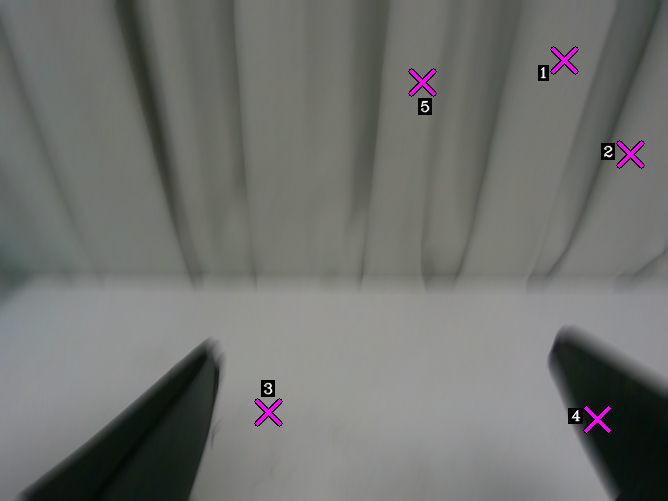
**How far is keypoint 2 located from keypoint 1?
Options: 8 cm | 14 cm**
14 cm

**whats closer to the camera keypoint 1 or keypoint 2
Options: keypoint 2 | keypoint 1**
keypoint 1

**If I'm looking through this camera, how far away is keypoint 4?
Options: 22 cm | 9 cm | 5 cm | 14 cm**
9 cm

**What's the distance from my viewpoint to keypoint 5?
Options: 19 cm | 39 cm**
39 cm

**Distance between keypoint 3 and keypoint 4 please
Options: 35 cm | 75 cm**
35 cm

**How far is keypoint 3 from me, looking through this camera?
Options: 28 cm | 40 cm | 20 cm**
40 cm

